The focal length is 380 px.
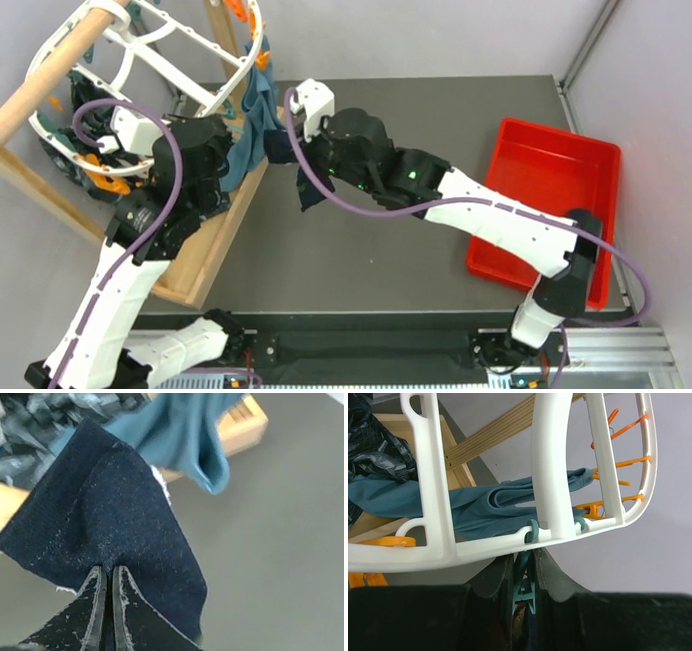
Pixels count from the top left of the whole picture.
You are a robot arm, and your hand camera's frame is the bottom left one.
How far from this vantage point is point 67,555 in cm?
14.8

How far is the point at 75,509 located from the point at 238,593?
0.377m

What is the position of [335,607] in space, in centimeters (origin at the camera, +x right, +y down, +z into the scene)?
(20.2, 10.7, 50.3)

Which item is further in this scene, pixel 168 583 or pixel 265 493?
pixel 265 493

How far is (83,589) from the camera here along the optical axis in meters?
0.113

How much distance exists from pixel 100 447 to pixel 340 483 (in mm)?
500

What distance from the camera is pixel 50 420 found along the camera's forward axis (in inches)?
20.68

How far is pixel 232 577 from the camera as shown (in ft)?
1.656

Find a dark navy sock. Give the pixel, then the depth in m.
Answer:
[101,514], 0.153 m

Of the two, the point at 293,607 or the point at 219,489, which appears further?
the point at 293,607

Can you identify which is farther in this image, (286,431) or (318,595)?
(286,431)

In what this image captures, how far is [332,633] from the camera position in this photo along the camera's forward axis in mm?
489

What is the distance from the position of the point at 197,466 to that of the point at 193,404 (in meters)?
0.062

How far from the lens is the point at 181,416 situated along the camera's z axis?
1.085 feet

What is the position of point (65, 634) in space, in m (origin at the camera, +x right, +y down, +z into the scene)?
(-0.023, 0.024, 0.081)

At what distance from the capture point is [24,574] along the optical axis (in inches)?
18.81

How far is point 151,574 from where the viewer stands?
0.512 feet

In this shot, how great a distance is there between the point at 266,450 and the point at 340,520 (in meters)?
0.142
